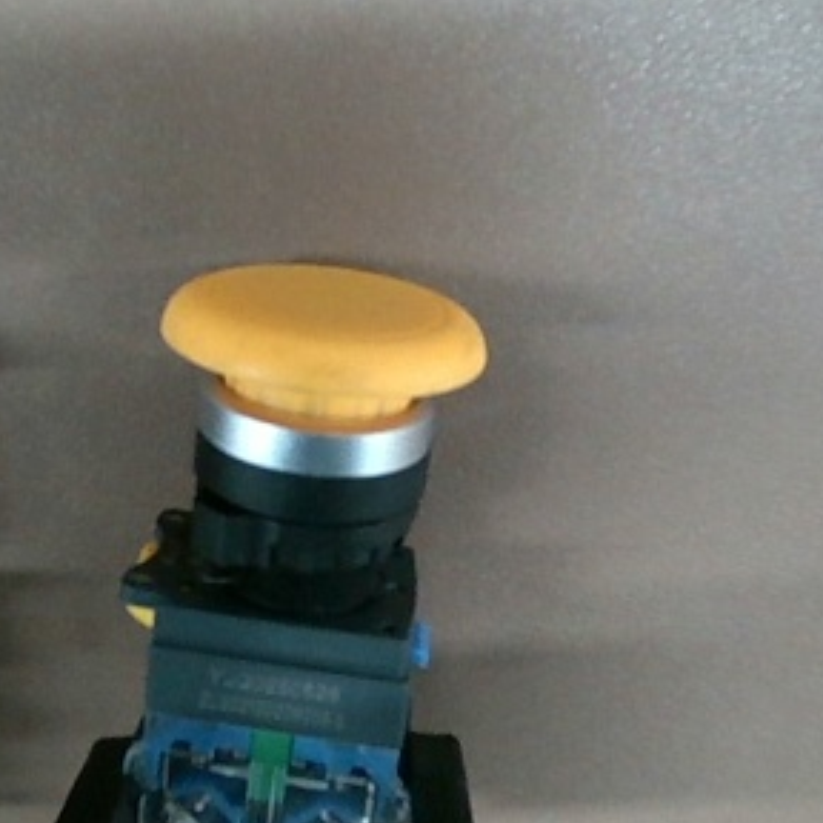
Depth of the yellow button from the viewer? Measure in metres.
=> 0.132m
Need the yellow button's length. Measure in metres.
=> 0.040m
